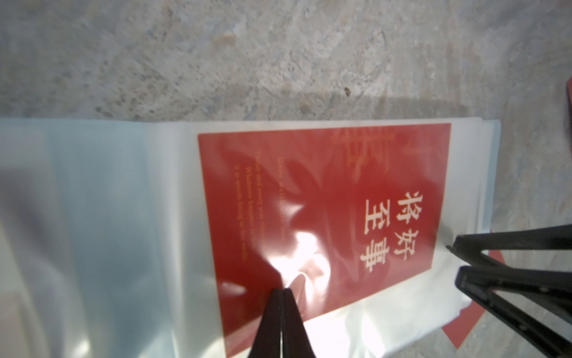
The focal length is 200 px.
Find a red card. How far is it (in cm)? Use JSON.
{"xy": [324, 203], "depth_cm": 10.4}
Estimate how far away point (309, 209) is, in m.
0.102
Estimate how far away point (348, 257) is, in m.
0.115
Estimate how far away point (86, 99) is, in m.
0.077
